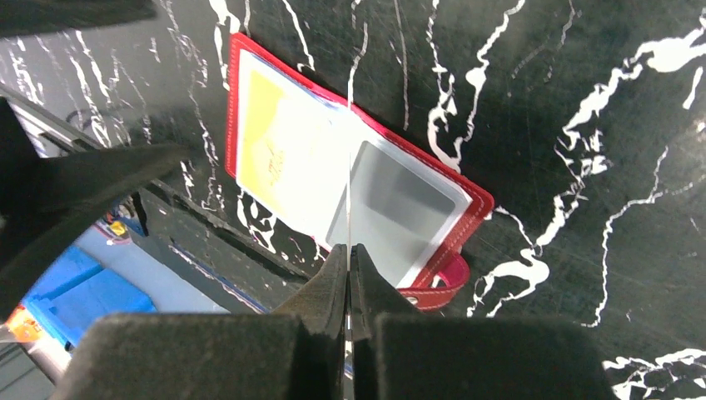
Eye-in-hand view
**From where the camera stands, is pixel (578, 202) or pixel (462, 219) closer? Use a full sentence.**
Out of pixel (578, 202) and pixel (462, 219), closest to the camera is pixel (578, 202).

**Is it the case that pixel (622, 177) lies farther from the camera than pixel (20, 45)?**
No

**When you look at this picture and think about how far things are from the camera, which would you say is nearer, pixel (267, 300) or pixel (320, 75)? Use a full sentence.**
Of pixel (320, 75) and pixel (267, 300), the one nearer the lens is pixel (320, 75).

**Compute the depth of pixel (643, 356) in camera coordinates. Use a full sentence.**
From the viewpoint of this photo, pixel (643, 356) is 15.8 cm away.

